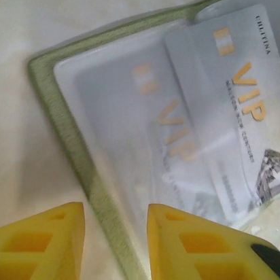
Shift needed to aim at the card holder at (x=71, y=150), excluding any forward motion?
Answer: 1.7 centimeters to the left, then 1.7 centimeters up
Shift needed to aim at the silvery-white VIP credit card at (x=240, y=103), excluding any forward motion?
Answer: 5.5 centimeters to the right, then 2.6 centimeters up
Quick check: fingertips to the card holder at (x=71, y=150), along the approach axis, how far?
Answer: 1.6 centimeters
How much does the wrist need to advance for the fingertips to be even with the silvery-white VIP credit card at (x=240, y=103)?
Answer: 4.0 centimeters
